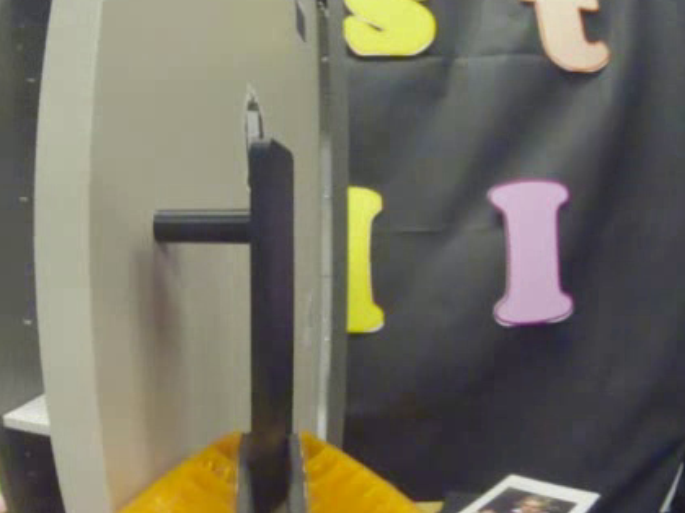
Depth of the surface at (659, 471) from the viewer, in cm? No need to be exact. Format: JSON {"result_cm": 92}
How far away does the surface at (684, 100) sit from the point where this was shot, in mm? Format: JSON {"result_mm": 908}
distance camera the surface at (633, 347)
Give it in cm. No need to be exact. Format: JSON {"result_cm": 92}
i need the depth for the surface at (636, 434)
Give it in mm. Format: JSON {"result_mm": 924}
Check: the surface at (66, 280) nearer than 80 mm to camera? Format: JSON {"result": false}
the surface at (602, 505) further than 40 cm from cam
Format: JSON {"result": true}
